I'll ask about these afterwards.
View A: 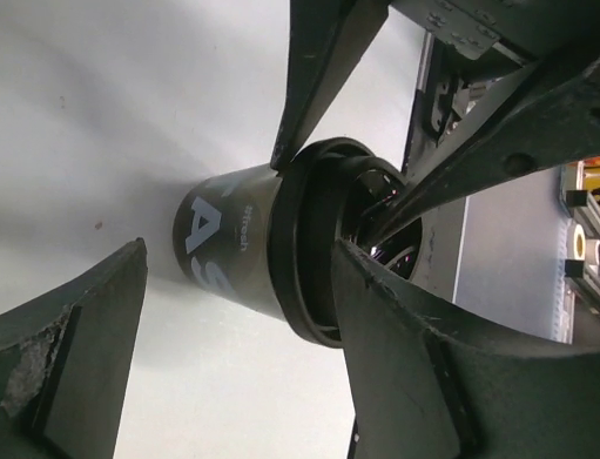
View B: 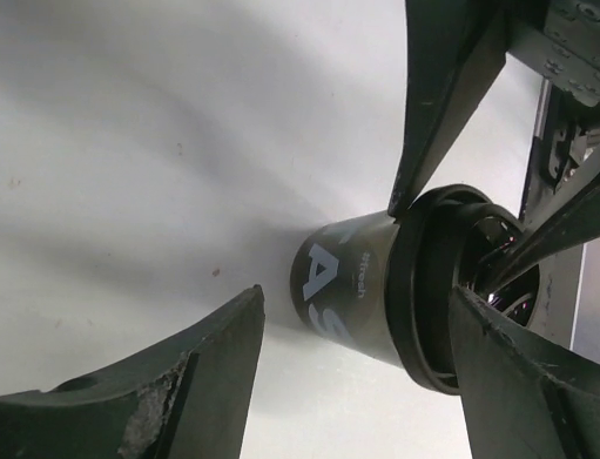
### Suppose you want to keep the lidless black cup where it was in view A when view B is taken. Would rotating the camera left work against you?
yes

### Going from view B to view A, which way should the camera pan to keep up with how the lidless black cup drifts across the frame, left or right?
left

